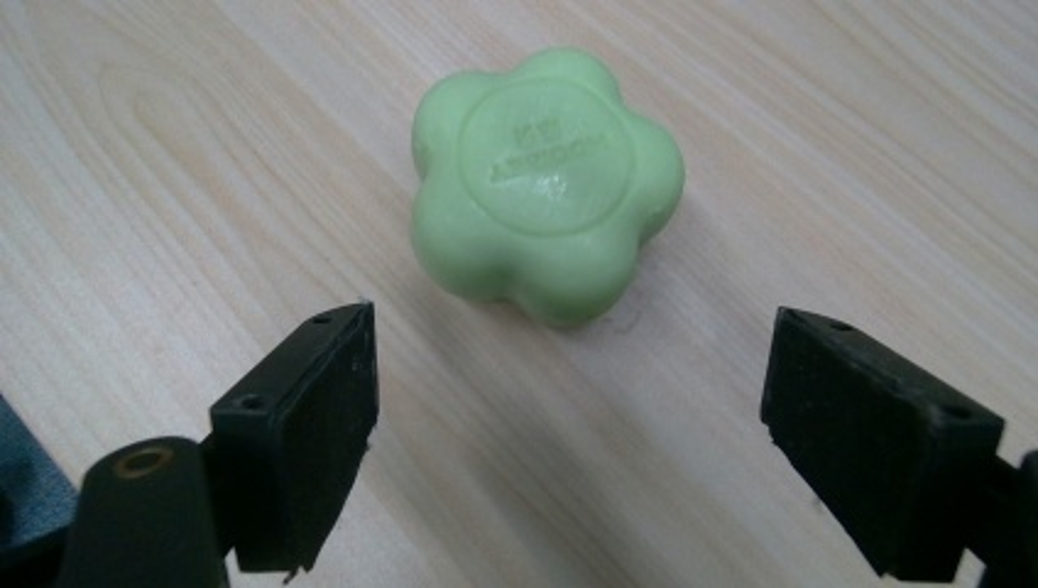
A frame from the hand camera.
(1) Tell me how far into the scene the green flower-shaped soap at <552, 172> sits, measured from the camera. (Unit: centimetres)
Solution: The depth is 11.4 cm.
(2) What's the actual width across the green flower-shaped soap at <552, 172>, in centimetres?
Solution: My estimate is 5.9 cm.
